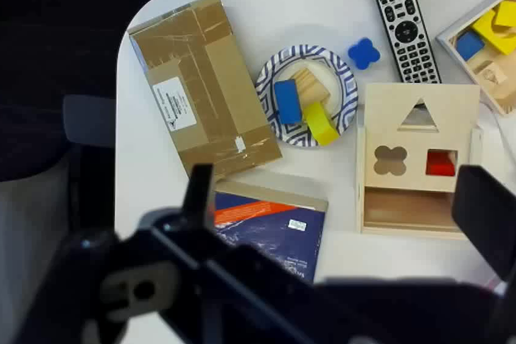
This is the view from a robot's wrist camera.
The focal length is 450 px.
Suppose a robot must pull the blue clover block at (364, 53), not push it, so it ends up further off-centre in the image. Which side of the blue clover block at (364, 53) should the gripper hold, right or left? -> Right
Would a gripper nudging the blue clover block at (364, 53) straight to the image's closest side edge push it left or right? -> Right
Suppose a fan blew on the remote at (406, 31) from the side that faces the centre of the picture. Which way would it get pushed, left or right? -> Right
